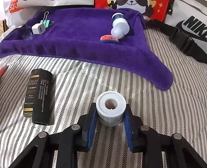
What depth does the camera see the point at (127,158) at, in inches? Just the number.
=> 3.6
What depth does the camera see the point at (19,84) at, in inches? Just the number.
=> 5.7
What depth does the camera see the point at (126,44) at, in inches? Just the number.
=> 8.1
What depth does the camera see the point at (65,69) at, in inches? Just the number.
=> 6.5
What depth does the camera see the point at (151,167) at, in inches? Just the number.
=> 1.6
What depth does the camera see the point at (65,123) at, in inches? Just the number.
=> 4.5
